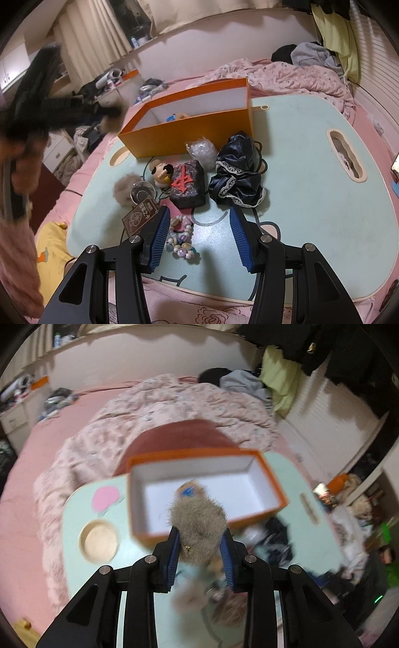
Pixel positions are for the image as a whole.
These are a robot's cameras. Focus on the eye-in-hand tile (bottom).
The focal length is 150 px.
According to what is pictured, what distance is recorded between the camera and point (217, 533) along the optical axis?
11.8 cm

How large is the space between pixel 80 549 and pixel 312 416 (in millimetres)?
1121

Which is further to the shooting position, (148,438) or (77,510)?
(148,438)

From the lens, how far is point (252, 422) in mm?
821

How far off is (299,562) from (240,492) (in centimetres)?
19.7

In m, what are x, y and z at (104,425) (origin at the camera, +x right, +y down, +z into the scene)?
(-0.409, -0.286, 0.534)

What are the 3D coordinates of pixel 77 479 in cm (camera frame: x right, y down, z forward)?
(-29.4, -2.9, 28.6)

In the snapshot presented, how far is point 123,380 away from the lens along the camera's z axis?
0.90 m

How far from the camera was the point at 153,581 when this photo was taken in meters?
0.06

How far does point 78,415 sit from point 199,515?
3.416ft

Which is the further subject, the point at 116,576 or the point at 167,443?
the point at 167,443

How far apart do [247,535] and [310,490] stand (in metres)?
0.28

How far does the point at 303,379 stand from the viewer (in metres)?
0.59

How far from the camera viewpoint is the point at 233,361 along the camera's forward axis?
93.9 cm

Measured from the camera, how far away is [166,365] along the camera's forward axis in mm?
891

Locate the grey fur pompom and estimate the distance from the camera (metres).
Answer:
[198, 521], 0.123 metres

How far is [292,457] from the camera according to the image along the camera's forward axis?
788 millimetres

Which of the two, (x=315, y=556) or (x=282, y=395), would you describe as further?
(x=282, y=395)
